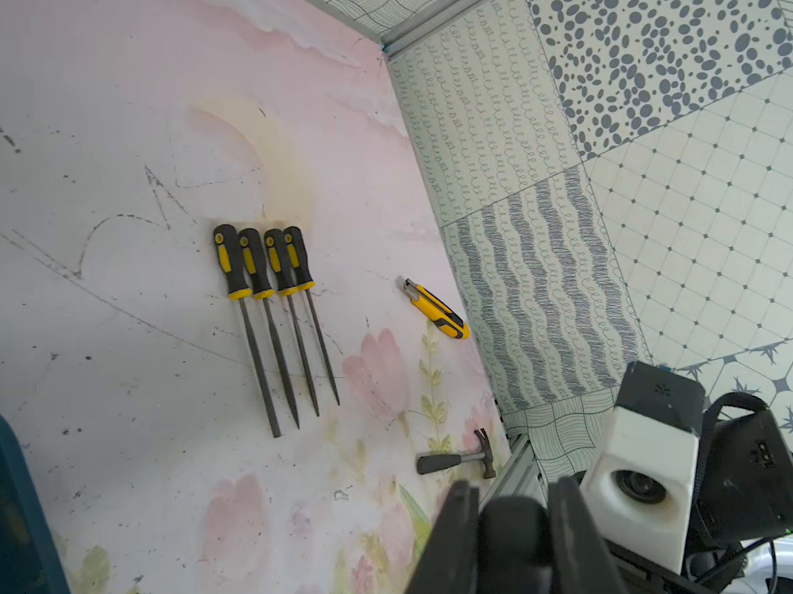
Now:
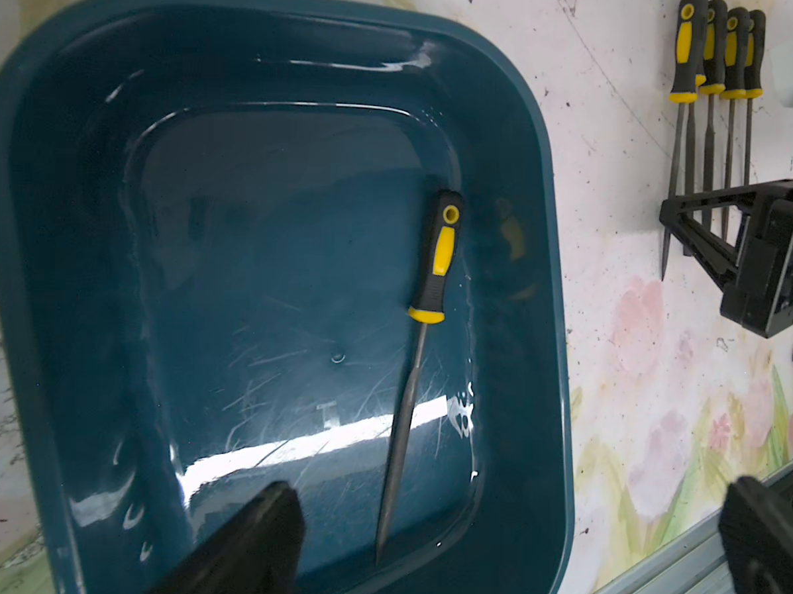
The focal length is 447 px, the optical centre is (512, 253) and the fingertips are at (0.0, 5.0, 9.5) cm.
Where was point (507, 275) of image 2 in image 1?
[7, 572]
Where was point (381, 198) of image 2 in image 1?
out of view
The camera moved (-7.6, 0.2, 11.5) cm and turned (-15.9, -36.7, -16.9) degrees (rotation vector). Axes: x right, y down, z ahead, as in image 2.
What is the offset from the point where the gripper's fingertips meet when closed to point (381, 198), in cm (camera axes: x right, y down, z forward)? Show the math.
Match in image 1: out of view, so can't triangulate
Estimated depth ≈ 21.3 cm
Right of the camera = (x - centre x) × depth / focal length = (381 - 512) × 21.3 / 447 = -6.2 cm
Down from the camera = (y - centre y) × depth / focal length = (198 - 253) × 21.3 / 447 = -2.6 cm
Offset = (right, down, depth) - fingertips = (-6.2, -2.6, 21.3) - (0.0, 5.0, 9.5) = (-6.2, -7.6, 11.8) cm
Would closing now pinch that exact spot? no
